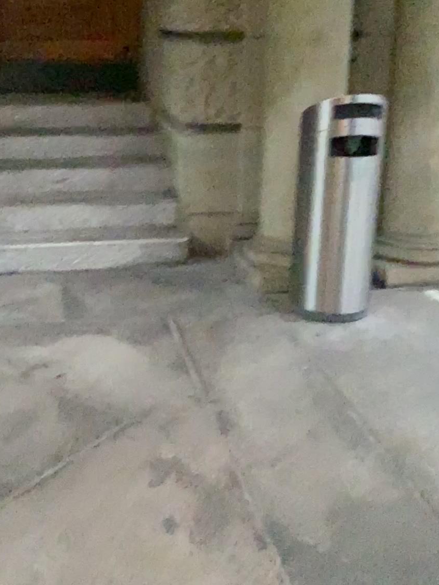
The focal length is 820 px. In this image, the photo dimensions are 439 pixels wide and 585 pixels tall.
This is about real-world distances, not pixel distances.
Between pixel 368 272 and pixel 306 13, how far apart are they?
1.40 metres

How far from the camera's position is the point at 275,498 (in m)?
2.56

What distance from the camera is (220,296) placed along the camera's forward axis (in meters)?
4.31

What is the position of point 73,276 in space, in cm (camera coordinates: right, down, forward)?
(-79, -8, 444)

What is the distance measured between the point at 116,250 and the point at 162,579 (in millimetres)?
2680

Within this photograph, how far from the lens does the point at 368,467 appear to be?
2.76m

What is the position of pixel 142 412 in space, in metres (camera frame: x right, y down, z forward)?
(-0.28, 0.44, 3.05)

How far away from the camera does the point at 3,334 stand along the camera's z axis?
3704 mm

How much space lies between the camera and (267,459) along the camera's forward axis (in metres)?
2.78

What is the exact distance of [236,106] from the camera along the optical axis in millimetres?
4472

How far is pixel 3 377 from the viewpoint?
3289 millimetres

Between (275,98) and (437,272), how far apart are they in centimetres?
132

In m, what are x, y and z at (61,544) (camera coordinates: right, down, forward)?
(-0.43, 0.69, 2.31)

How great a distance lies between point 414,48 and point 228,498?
8.72 feet

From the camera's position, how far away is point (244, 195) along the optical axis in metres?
4.56

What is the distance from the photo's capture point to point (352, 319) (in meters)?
4.00

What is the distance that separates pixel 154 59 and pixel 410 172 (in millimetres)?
1668
